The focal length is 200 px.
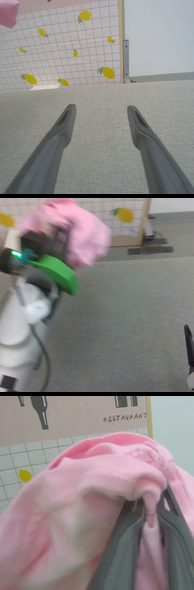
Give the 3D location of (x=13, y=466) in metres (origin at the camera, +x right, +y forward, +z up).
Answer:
(-0.268, 0.712, 0.089)

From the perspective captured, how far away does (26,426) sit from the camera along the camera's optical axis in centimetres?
67.0

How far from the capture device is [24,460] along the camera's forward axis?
711 millimetres

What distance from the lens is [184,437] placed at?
37.96 inches

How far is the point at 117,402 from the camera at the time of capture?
0.687 meters

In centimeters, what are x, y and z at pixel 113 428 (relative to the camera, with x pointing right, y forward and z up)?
(5.9, 72.2, 24.1)

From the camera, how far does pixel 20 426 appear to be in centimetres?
66.8

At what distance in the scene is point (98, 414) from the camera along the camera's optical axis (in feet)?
2.277

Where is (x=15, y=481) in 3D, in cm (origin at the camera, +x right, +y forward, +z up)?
(-26.7, 73.2, 4.2)

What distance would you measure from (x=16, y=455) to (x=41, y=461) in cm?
7.6

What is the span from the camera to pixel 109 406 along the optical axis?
69.0 centimetres

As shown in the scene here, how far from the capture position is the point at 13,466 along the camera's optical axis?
2.334ft

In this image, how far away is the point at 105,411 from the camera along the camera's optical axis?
693mm
